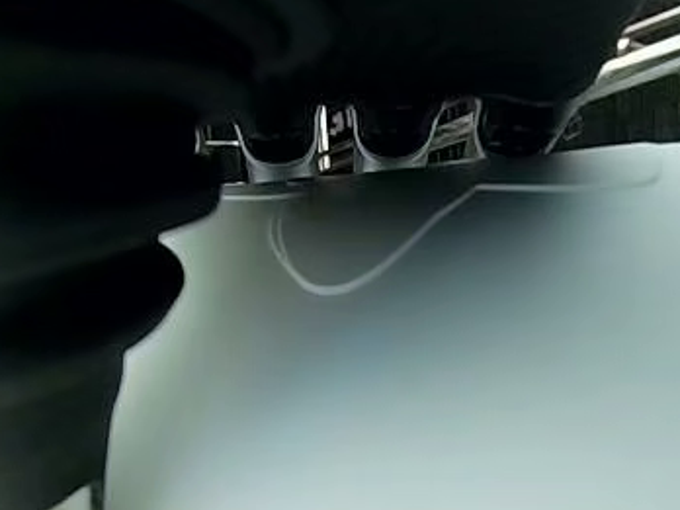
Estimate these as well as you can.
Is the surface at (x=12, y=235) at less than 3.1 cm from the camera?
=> No
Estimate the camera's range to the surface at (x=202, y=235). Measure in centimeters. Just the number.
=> 11.0
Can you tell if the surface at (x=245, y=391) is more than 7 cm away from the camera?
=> Yes
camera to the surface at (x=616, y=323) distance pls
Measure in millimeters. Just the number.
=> 107
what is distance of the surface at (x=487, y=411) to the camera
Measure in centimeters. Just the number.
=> 10.1
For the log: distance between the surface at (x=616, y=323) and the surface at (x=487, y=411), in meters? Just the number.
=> 0.028
